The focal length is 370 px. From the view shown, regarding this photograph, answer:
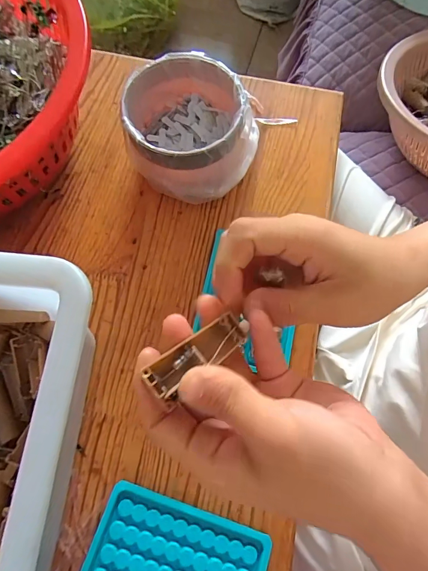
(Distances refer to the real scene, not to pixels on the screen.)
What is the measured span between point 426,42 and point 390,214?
28.5 centimetres

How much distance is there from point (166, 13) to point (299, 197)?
0.96 metres

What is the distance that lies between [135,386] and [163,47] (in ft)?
3.71

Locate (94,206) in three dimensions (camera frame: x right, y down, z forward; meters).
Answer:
(-0.127, -0.086, 0.405)

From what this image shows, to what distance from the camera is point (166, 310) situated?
37.2cm

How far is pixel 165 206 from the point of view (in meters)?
0.40

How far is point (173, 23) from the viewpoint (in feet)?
3.50

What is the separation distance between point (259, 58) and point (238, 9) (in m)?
0.21

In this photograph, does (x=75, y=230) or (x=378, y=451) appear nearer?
(x=378, y=451)

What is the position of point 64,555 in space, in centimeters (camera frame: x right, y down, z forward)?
(-11.5, 20.8, 31.8)

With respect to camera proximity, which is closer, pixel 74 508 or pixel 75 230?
pixel 74 508

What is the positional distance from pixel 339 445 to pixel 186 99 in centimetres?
37.4

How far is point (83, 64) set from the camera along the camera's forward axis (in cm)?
33.9

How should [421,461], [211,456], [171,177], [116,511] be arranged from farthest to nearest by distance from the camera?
1. [171,177]
2. [116,511]
3. [421,461]
4. [211,456]

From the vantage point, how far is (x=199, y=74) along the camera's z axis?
0.36m

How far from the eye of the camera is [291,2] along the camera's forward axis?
1.09 metres

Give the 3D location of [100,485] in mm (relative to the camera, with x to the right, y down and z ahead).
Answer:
(-93, 165, 334)

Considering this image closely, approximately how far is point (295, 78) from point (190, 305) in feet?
1.55

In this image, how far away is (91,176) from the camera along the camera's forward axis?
41.5 centimetres

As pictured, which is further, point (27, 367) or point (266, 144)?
point (266, 144)

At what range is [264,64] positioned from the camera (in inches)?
43.26

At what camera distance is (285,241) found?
0.568ft

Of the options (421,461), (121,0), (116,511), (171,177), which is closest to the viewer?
(421,461)
